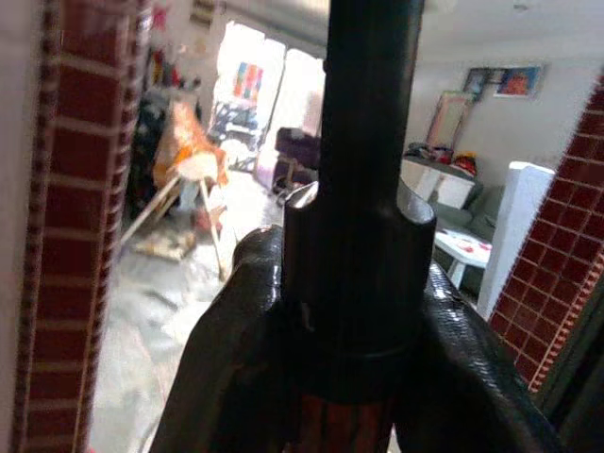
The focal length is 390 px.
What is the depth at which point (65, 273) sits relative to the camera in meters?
0.37

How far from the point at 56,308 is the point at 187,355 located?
1.304 ft

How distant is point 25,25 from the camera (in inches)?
11.24

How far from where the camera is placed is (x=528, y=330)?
88.4 cm

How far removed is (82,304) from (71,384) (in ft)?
0.34

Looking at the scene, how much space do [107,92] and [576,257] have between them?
0.92 meters

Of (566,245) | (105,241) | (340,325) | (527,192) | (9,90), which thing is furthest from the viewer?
(527,192)

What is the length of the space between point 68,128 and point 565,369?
1.05 meters

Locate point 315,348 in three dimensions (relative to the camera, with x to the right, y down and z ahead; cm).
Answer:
(0.2, 2.0, 6.2)

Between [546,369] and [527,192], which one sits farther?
[527,192]

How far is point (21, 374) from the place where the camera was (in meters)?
0.40

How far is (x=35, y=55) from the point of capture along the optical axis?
0.967 feet

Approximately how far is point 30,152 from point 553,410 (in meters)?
1.13

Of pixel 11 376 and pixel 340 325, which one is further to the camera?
pixel 11 376

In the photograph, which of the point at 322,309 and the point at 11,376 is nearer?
the point at 322,309

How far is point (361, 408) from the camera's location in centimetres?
6.4

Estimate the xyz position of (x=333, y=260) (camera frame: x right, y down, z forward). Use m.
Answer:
(0.004, 0.005, 0.057)

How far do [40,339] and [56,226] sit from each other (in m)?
0.13

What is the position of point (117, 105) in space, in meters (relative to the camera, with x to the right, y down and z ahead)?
(-0.162, -0.103, 0.328)

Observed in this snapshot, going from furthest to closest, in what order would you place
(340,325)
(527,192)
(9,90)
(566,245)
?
(527,192), (566,245), (9,90), (340,325)

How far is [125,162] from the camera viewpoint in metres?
0.36

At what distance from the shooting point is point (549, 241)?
875 millimetres

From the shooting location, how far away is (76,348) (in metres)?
0.40
